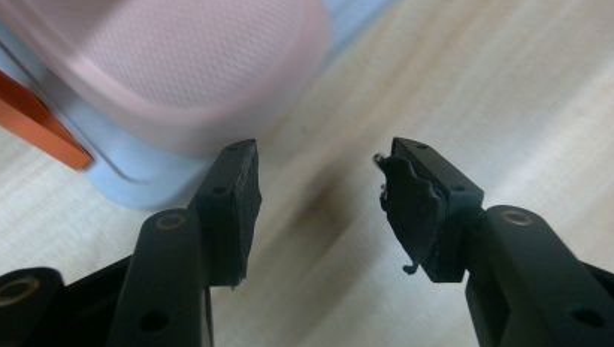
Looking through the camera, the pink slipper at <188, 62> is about 10.0 cm away.
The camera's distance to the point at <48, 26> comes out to 9.9 cm.
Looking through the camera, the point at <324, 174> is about 13.2 cm away.
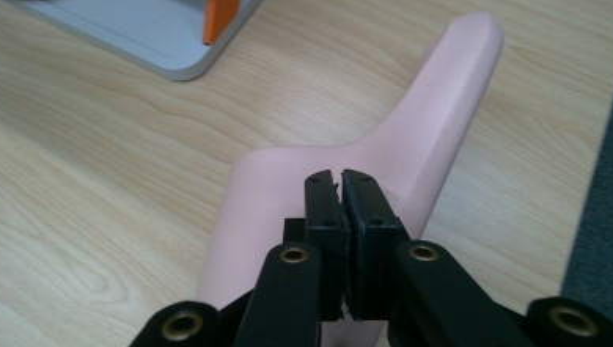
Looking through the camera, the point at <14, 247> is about 20.5 cm away.
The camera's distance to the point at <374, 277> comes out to 7.8 cm.
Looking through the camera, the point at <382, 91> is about 24.8 cm away.
